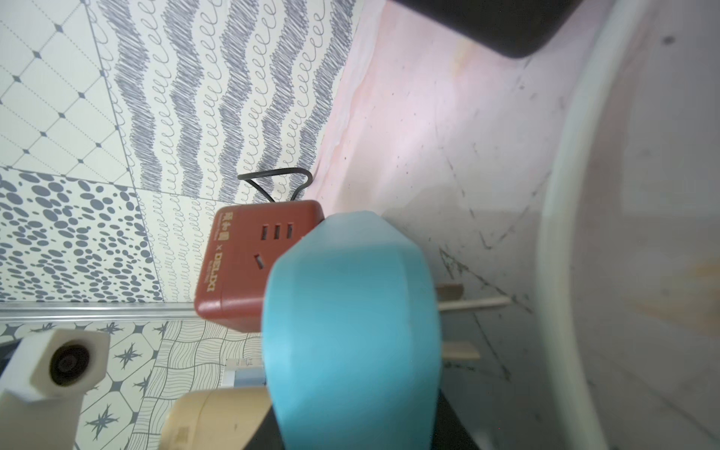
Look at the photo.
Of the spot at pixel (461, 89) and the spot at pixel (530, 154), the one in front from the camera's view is the spot at pixel (530, 154).
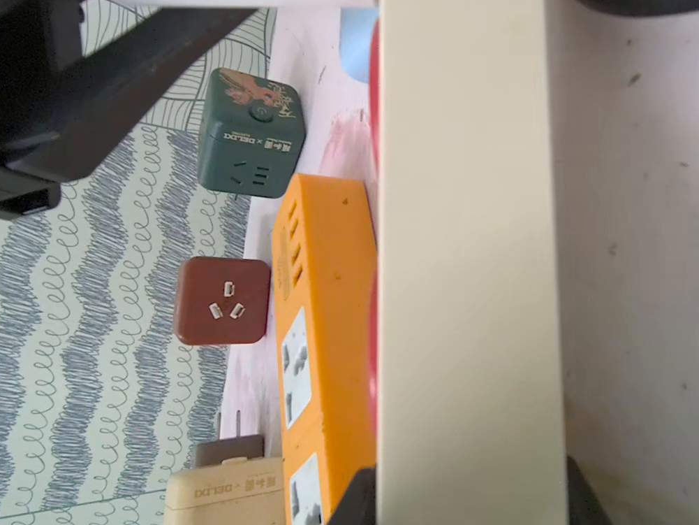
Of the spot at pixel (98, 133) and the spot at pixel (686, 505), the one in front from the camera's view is the spot at pixel (686, 505).
